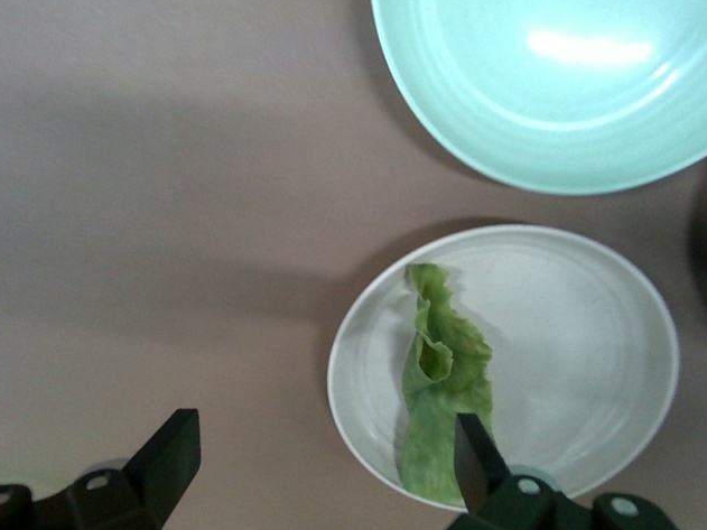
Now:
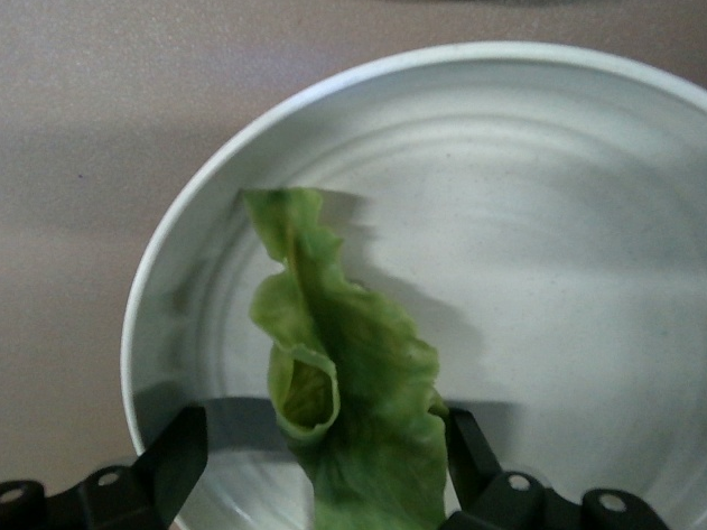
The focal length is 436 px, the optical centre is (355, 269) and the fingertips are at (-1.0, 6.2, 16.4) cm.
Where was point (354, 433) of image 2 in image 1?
[441, 386]
